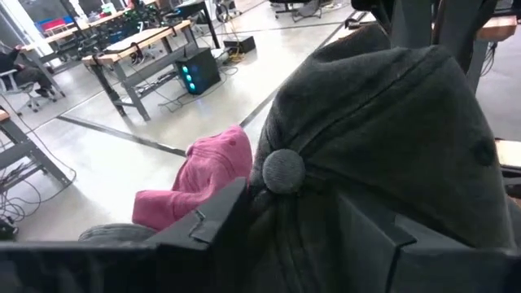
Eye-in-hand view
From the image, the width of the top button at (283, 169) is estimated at 1.6 centimetres.
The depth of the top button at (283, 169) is 9.8 centimetres.
